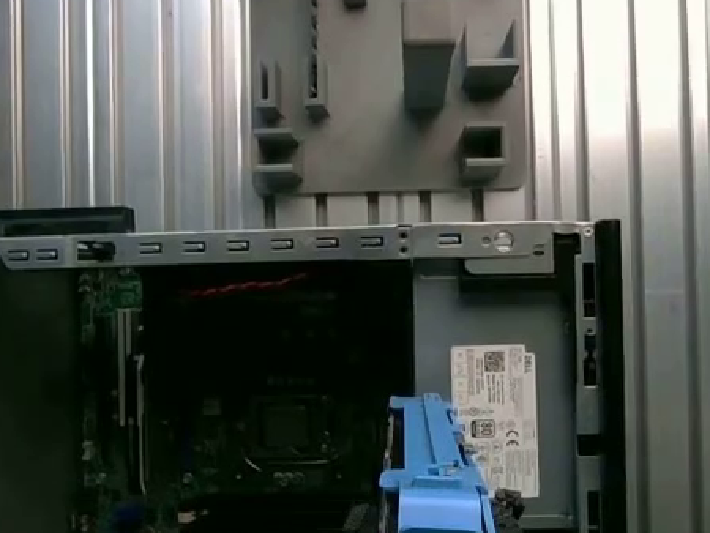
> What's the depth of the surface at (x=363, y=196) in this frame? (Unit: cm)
~47.6 cm
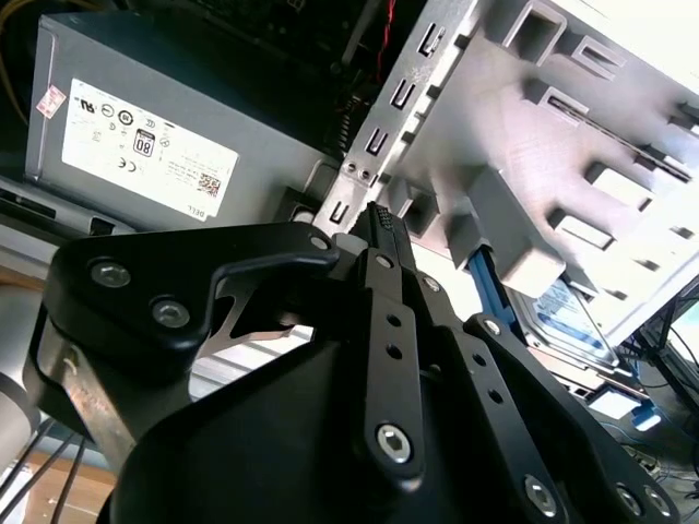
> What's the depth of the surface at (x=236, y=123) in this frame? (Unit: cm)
~19.5 cm
